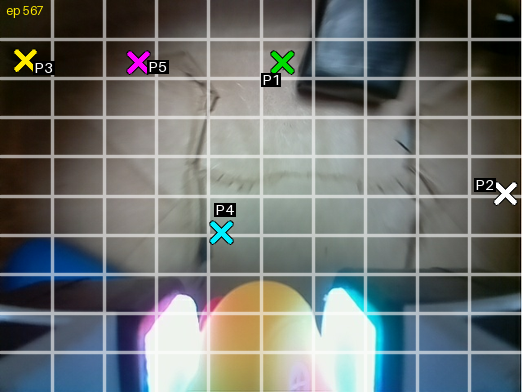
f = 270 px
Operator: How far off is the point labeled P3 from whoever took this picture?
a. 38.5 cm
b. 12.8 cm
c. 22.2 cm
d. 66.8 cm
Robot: b
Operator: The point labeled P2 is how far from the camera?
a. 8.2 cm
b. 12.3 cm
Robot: b
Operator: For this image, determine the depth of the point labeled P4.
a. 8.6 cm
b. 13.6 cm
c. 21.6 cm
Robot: b
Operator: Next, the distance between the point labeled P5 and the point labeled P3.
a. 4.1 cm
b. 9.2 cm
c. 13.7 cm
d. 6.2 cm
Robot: d
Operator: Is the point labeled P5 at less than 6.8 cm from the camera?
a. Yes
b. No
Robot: b
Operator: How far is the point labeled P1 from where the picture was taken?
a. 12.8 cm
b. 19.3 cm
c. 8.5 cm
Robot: a
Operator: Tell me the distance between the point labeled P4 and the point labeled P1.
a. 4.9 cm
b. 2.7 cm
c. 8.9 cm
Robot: c
